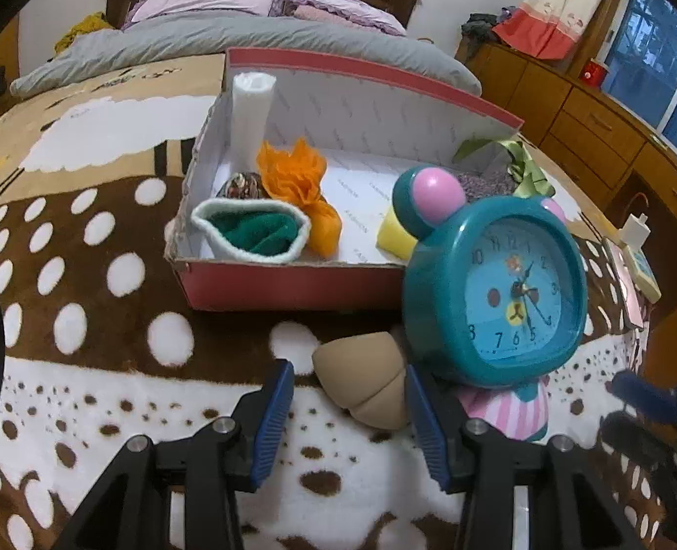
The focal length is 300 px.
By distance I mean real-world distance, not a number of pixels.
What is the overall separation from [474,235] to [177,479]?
12.7 centimetres

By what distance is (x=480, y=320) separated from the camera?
11.6cm

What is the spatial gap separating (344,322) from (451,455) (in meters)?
0.107

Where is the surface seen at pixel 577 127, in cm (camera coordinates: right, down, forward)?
(117.8, -76.3, 100.9)

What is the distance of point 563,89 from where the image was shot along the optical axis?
1.021 metres

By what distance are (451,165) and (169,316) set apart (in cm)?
29.1

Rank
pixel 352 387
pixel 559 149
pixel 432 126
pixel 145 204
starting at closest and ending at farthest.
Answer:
1. pixel 352 387
2. pixel 145 204
3. pixel 432 126
4. pixel 559 149

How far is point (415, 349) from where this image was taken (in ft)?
0.386

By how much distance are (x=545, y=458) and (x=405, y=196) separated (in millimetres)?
106

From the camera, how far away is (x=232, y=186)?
0.154 meters

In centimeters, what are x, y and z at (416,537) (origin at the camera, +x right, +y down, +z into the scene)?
(3.6, 12.4, 9.8)

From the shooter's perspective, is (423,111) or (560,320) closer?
(560,320)

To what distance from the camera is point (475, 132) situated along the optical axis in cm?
24.9

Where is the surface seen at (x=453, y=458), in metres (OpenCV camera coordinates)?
(0.030, 0.048, 0.065)

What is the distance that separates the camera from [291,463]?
0.372 ft

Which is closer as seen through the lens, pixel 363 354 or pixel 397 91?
pixel 363 354

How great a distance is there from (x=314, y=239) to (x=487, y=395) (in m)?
0.121

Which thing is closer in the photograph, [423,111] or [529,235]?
[529,235]

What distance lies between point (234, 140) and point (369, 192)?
111 millimetres

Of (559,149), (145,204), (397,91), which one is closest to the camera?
(145,204)

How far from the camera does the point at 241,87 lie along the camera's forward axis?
149 millimetres

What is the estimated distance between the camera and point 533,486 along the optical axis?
0.187 feet

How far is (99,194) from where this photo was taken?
0.178 m
